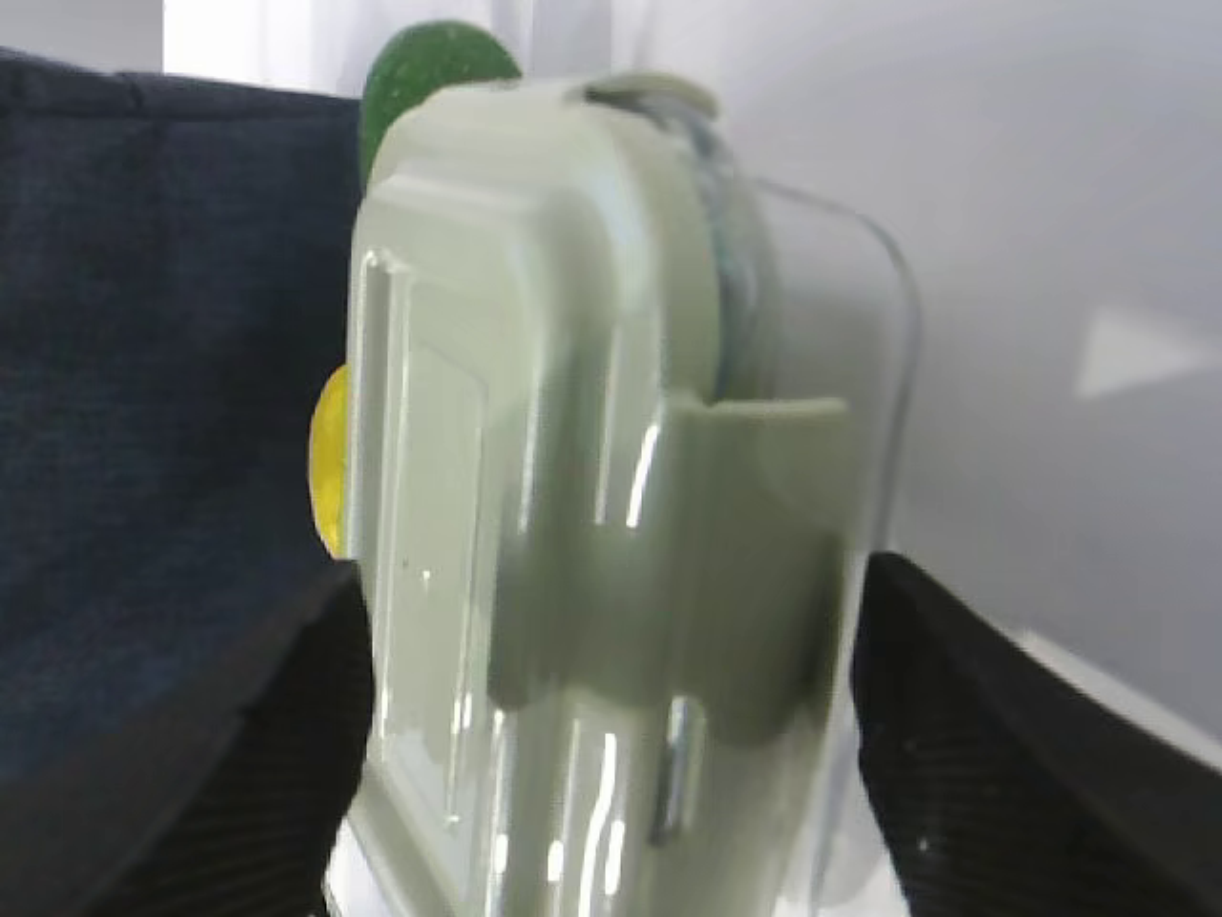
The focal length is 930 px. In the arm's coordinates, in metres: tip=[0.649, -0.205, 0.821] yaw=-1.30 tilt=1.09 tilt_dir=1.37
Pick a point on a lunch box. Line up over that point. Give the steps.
Lunch box: at (573, 514)
Spot straight below the gripper: (606, 620)
Error right in the image ≈ 0.013 m, ignoring height (the point only appears left of the landing spot because of the viewpoint)
Error up in the image ≈ 0.015 m
Image right, in the arm's axes = (cos(yaw), sin(yaw)) = (cos(-1.30), sin(-1.30)) = (0.267, -0.964)
Image up, in the arm's axes = (-sin(yaw), cos(yaw)) = (0.964, 0.267)
Move = error right * image right + error up * image up = 0.013 * (0.267, -0.964) + 0.015 * (0.964, 0.267) = (0.018, -0.009) m
New position = tip + move = (0.649, -0.205) + (0.018, -0.009) = (0.667, -0.214) m
Distance to move = sqrt(0.018^2 + (-0.009)^2) = 0.02012 m
Already lined up (within 0.02 m)? 0.02012 >= 0.02, so no
